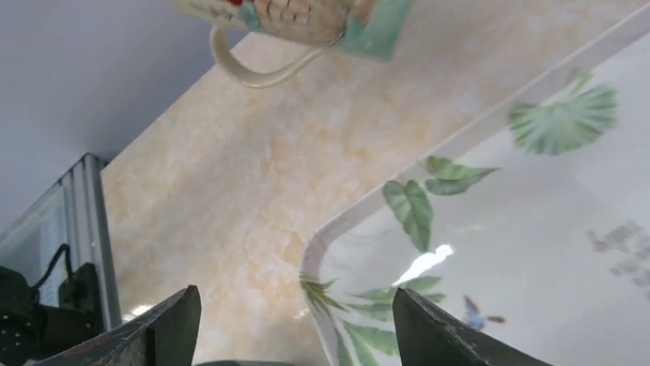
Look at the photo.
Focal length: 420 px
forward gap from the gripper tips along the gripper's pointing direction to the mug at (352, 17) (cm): 15.1
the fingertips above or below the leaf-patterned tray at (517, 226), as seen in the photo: below
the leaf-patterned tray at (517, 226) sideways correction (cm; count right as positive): 15.4
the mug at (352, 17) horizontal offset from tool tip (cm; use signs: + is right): 2.8
